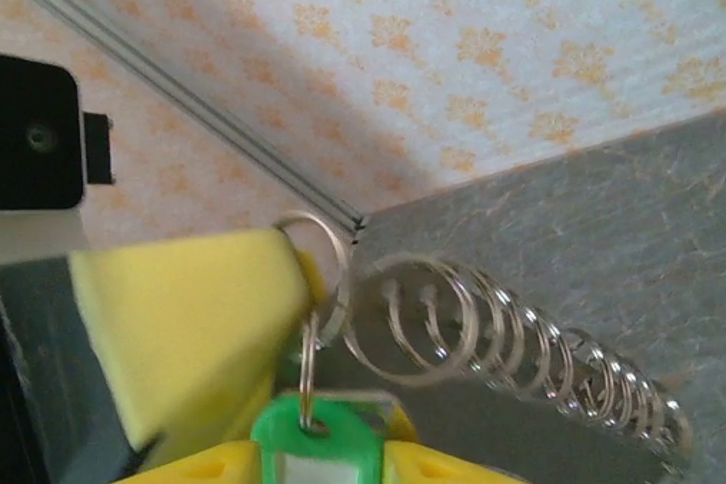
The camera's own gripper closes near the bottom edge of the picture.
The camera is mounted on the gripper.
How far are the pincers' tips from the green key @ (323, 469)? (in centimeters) 0.3 cm
